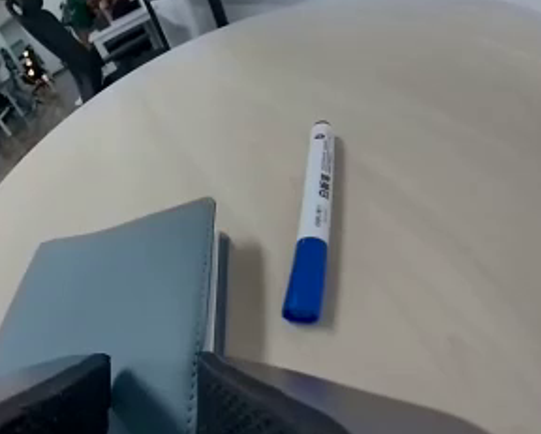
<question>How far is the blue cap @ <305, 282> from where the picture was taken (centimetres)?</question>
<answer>13.7 cm</answer>
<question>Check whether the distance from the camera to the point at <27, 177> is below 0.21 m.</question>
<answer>no</answer>
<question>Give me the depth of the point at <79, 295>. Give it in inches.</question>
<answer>4.7 in</answer>
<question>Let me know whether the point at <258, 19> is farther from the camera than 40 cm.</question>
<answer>yes</answer>
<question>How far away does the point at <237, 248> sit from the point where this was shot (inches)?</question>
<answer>6.5 in</answer>
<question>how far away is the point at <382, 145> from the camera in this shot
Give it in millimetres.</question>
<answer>206 mm</answer>
